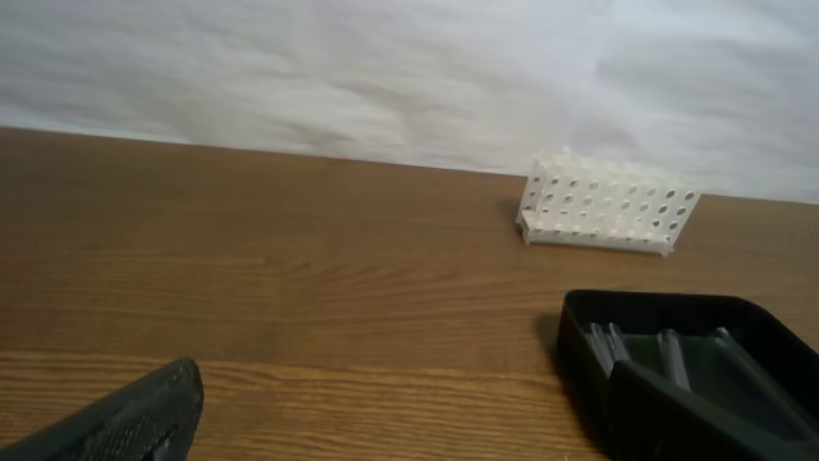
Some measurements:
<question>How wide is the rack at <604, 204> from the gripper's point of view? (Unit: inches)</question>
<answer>about 3.8 inches</answer>
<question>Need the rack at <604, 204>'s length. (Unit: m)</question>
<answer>about 0.191 metres</answer>
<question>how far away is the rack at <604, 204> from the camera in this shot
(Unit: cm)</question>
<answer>about 46.4 centimetres</answer>
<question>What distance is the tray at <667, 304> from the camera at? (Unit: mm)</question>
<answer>about 347 millimetres</answer>
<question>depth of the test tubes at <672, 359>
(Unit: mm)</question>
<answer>about 338 millimetres</answer>
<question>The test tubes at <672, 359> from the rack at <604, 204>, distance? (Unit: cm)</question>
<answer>about 18.5 centimetres</answer>
